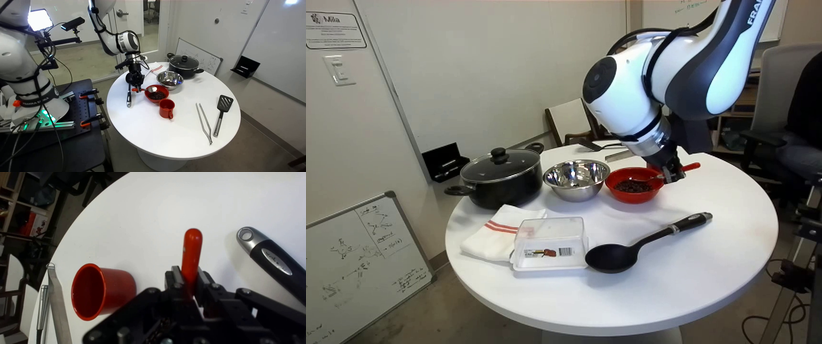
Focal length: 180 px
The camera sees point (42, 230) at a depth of 7.7 ft.
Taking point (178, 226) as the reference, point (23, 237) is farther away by 6.2 ft.
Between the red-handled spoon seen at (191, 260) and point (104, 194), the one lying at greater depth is point (104, 194).
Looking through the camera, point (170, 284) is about 0.5 ft away.
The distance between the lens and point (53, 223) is 7.6 ft.
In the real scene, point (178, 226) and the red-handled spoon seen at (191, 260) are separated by 0.5 ft, point to point.
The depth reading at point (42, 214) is 7.6 ft.
